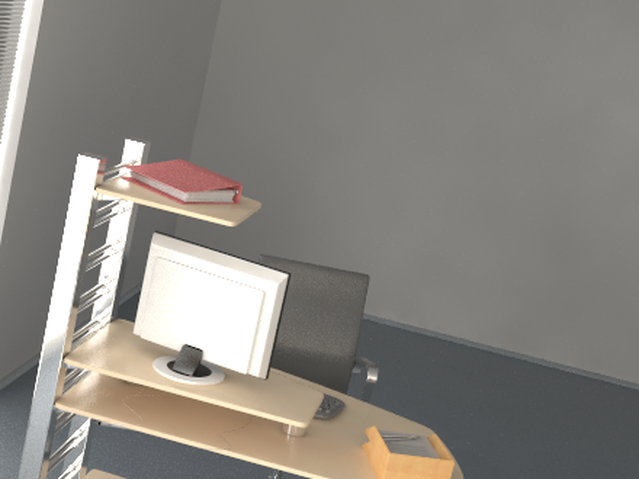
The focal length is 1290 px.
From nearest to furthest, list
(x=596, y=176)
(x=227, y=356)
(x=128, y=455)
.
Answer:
1. (x=227, y=356)
2. (x=128, y=455)
3. (x=596, y=176)

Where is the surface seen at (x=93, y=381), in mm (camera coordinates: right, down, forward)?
(-793, 496, 4581)

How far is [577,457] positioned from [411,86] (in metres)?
2.75

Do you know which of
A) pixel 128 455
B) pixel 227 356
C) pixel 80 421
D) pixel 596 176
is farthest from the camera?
pixel 596 176

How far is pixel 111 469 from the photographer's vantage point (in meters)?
5.66

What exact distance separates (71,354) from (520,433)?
3560mm

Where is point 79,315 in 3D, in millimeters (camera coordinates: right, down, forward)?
(-1345, 424, 7283)

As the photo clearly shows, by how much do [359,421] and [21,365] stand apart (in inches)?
95.7

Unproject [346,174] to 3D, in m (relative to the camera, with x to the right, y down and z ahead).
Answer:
(0.18, -0.44, 8.67)

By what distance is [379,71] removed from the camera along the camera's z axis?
8496 mm

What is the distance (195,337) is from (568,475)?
3.06 meters

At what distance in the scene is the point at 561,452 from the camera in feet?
23.2

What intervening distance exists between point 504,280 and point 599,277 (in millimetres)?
621

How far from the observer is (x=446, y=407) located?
739 centimetres

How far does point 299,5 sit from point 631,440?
11.5 ft

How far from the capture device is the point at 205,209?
4.18 metres

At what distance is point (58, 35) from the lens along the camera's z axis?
588 cm

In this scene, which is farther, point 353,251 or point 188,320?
point 353,251

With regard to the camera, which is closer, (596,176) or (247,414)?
(247,414)

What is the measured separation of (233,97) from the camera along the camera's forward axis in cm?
871

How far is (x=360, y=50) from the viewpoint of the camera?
27.9 ft

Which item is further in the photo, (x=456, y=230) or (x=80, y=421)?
(x=456, y=230)

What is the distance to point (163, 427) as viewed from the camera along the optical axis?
4.31 m
